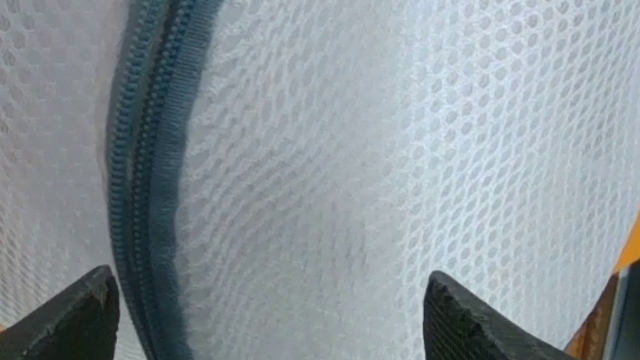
Input: What's the spatial distance between the surface at 100,307 and the surface at 268,285?
Output: around 0.033m
Input: What depth would a depth sensor at the camera report for the surface at 561,67?
Output: around 0.176m
Input: Say whether the surface at 476,246 sits closer to the lens than the surface at 299,12 does.
Output: no
Input: Figure out the depth difference between the surface at 563,120 and the closer surface at 100,307
Output: around 0.054m
Input: Now find how far the surface at 476,246 is from the surface at 561,67.
Output: around 0.044m
Input: Is the surface at 268,285 less than 0.3m away from where the picture was taken?
Output: yes
Input: Distance, the surface at 216,126 to the surface at 563,120?
Output: around 0.092m
